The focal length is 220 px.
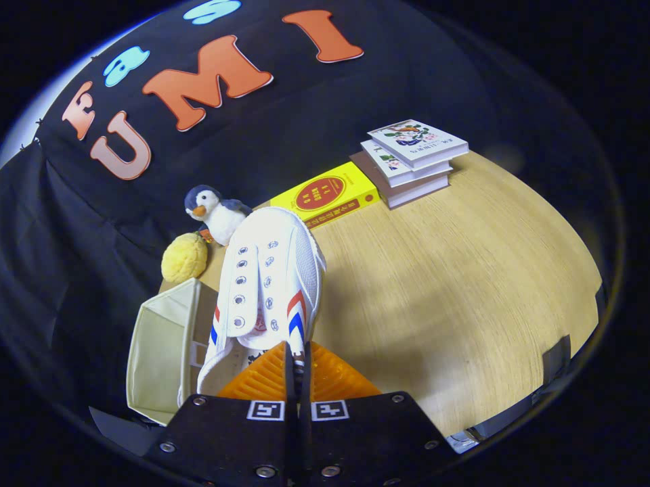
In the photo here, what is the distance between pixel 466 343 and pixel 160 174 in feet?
3.452

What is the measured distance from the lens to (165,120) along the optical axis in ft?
1.627

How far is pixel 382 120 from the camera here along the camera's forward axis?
638mm

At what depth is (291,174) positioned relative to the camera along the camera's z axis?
2.523 feet

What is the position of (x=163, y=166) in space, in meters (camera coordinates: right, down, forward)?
(-0.602, -0.354, 0.636)

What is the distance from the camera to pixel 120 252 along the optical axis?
76.2 centimetres

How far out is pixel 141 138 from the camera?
0.512 m

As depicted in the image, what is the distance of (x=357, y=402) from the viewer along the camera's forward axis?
0.063m

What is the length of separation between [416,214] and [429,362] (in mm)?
313

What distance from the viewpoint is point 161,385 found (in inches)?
9.25

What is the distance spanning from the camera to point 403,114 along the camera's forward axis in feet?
2.038

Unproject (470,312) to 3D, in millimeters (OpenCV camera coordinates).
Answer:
(214, 109, 255)

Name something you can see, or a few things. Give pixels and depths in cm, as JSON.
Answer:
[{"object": "yellow plush ball", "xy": [185, 257], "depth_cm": 53.1}, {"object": "cream fabric storage box", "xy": [162, 352], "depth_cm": 29.0}, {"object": "white canvas shoe", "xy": [270, 276], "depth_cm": 15.2}, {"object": "yellow book", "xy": [328, 194], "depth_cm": 52.0}, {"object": "table", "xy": [453, 304], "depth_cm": 27.5}, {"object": "penguin toy", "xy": [215, 210], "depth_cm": 52.9}]

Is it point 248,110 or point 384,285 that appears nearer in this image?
point 384,285

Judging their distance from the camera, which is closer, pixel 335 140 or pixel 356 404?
pixel 356 404

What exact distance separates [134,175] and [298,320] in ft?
3.226

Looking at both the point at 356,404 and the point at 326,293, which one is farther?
the point at 326,293

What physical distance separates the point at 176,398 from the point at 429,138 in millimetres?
832
